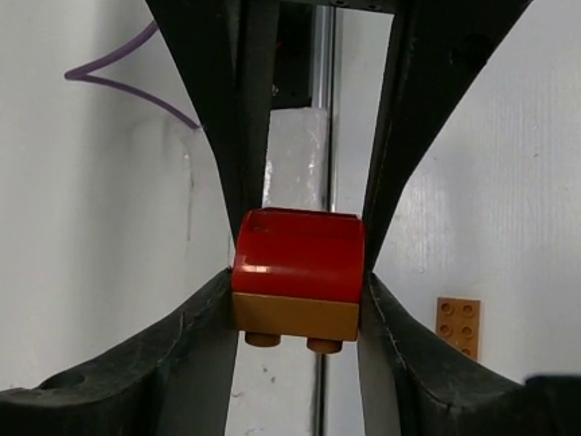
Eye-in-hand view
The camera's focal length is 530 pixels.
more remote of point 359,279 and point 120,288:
point 120,288
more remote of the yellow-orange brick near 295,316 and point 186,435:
the yellow-orange brick near 295,316
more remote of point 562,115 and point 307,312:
point 562,115
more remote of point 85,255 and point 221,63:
point 85,255
